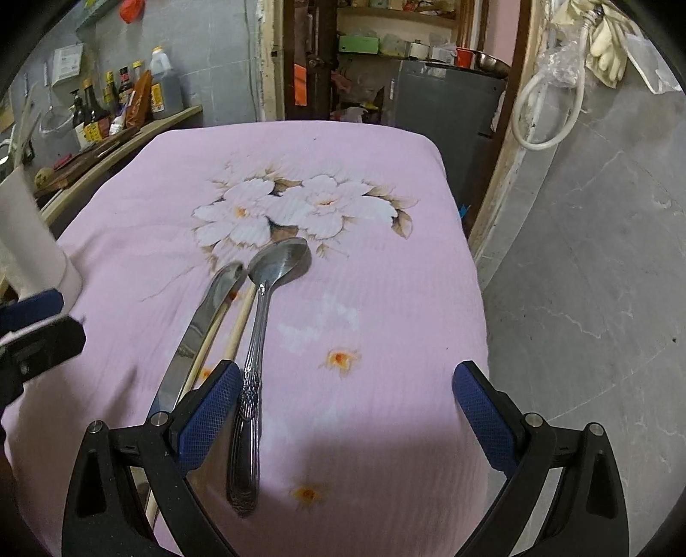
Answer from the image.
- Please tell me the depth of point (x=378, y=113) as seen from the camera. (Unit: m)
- 1.373 metres
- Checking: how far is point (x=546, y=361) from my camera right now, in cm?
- 51.2 centimetres
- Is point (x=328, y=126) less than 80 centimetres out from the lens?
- yes
